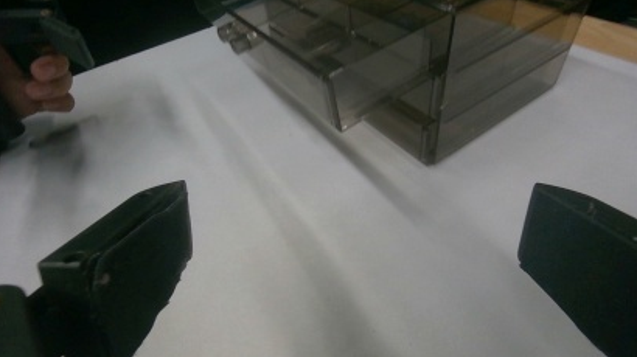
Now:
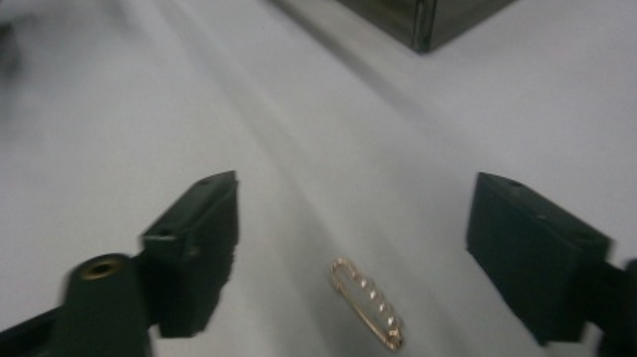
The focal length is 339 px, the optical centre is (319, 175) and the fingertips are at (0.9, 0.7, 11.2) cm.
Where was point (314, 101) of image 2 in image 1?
[335, 205]
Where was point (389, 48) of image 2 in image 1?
[400, 158]
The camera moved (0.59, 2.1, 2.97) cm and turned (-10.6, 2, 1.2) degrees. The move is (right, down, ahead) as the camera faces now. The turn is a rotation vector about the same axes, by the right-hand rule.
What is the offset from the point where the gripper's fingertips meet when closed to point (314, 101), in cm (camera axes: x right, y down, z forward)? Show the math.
Same point in image 1: (335, 205)
Lens distortion: small
With the camera's turn undone = (335, 205) rotated by (10.6, -2, -1.2) degrees = (323, 142)
Shift in y = 142 - 101 = 41 px
Pixels from centre = 142 - 175 = -33 px
Depth = (focal length · move down - pixels from centre · move ahead) / shift = (339 · 2.1 - (-33) · 2.97) / 41 = (711.9 - (-98.01)) / 41 = 809.91 / 41 = 19.8 cm
Right of the camera = (x - centre x) · depth / focal length = (314 - 319) · 19.8 / 339 = -0.3 cm
Down from the camera = (y - centre y) · depth / focal length = (101 - 175) · 19.8 / 339 = -4.3 cm
From the fingertips = (right, down, depth) - fingertips = (-0.3, -4.3, 19.8) - (0.9, 0.7, 11.2) = (-1.2, -5.0, 8.6) cm
Between the fingers? no
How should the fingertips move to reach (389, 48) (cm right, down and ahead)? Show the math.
Same point in image 1: (400, 158)
Lens distortion: small
With the camera's turn undone = (400, 158) rotated by (10.6, -2, -1.2) degrees = (389, 93)
Shift in y = 93 - 48 = 45 px
Pixels from centre = 93 - 175 = -82 px
Depth = (focal length · move down - pixels from centre · move ahead) / shift = (339 · 2.1 - (-82) · 2.97) / 45 = (711.9 - (-243.54)) / 45 = 955.44 / 45 = 21.2 cm
Right of the camera = (x - centre x) · depth / focal length = (389 - 319) · 21.2 / 339 = 4.4 cm
Down from the camera = (y - centre y) · depth / focal length = (48 - 175) · 21.2 / 339 = -7.9 cm
From the fingertips = (right, down, depth) - fingertips = (4.4, -7.9, 21.2) - (0.9, 0.7, 11.2) = (3.5, -8.6, 10.0) cm
Between the fingers? no
